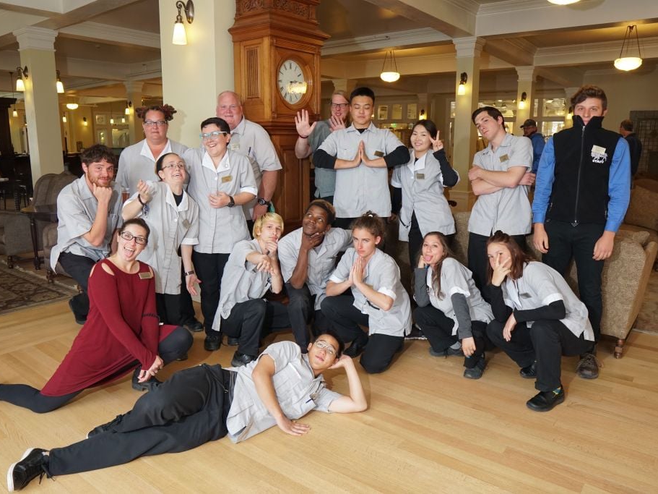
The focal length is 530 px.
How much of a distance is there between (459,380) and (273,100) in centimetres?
234

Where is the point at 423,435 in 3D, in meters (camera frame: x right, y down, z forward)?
(0.44, 0.87, 2.48)

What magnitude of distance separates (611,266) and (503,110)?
46.8 ft

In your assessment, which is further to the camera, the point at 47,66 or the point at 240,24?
the point at 47,66

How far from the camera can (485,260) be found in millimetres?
3409

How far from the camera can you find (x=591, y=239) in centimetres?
303

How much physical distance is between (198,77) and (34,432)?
2672mm

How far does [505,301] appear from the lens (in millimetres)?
2942

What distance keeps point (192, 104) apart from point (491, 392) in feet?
9.67

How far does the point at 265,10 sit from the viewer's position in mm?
3748

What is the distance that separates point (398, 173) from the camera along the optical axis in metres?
3.68

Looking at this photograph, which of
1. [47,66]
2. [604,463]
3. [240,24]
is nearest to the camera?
[604,463]

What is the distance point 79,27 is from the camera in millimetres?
7620

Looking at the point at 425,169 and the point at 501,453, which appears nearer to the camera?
the point at 501,453

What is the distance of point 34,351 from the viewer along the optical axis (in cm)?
343

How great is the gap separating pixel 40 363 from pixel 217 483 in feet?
5.74

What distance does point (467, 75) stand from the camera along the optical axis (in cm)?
820

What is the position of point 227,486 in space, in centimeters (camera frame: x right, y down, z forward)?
(-40, 94, 209)

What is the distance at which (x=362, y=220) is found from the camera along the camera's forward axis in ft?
10.0

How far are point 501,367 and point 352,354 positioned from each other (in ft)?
3.00

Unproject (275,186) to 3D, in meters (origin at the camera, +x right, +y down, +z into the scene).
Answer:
(-0.40, -0.44, 3.95)

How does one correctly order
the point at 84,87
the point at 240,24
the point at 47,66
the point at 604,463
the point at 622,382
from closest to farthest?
the point at 604,463 < the point at 622,382 < the point at 240,24 < the point at 47,66 < the point at 84,87
